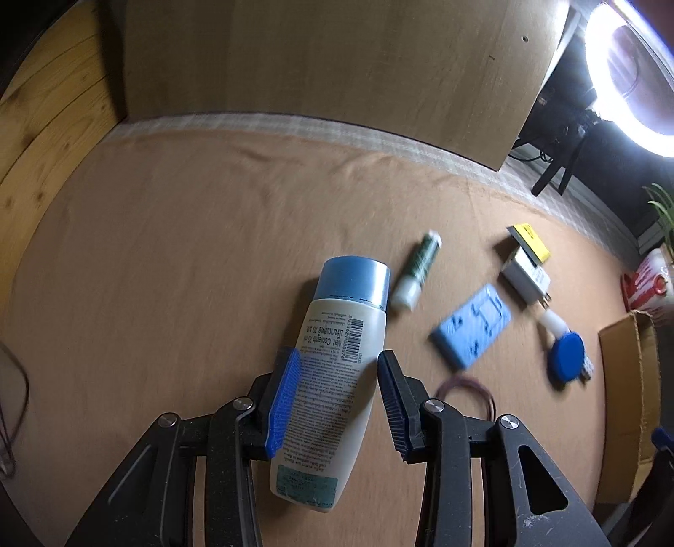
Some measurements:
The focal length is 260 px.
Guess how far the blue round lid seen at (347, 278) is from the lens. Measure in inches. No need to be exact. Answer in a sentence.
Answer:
The distance between the lens and the blue round lid seen at (347, 278) is 6 in.
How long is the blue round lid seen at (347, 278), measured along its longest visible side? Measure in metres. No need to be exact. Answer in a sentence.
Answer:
The object referred to as the blue round lid seen at (347, 278) is roughly 0.04 m long.
